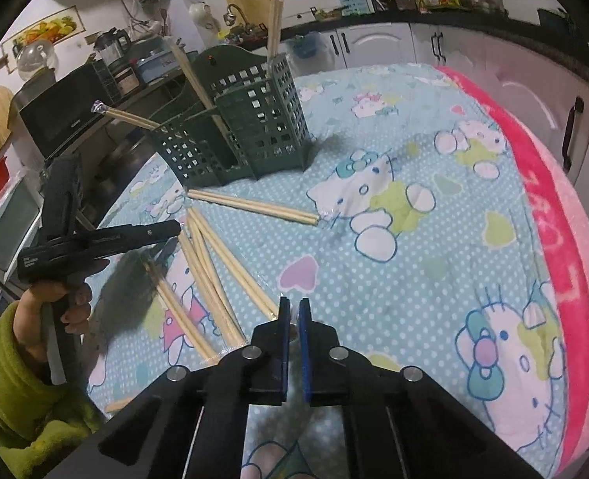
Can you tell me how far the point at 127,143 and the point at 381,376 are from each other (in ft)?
4.110

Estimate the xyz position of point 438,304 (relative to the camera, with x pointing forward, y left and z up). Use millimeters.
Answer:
(119, -85, -38)

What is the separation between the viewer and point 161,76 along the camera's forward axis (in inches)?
37.23

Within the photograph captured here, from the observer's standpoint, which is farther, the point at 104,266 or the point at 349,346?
the point at 104,266

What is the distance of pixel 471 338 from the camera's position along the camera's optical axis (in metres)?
0.098

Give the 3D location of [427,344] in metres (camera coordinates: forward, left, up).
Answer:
(0.108, -0.073, -0.057)

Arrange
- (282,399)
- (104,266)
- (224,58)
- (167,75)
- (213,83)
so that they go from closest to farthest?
(282,399), (104,266), (224,58), (213,83), (167,75)

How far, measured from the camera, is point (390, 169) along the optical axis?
205mm

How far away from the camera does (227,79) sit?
9.35 inches

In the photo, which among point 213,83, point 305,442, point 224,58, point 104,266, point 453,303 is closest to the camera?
point 305,442

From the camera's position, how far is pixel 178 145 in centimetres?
24.4

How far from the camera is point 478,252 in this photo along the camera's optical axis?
0.422 ft

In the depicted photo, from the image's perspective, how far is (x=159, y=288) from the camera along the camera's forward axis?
7.82 inches

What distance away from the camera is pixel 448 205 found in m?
0.161

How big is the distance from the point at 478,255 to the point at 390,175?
107 mm

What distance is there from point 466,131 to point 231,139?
0.267m

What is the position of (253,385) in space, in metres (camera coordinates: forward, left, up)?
(0.067, 0.013, -0.047)

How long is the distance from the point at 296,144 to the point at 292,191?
1.94 inches

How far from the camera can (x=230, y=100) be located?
19.5 centimetres

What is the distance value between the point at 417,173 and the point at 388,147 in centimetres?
5.1

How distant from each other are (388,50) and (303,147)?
4.086 ft

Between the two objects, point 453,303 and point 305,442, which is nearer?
point 305,442

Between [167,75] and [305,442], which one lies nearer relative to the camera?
[305,442]
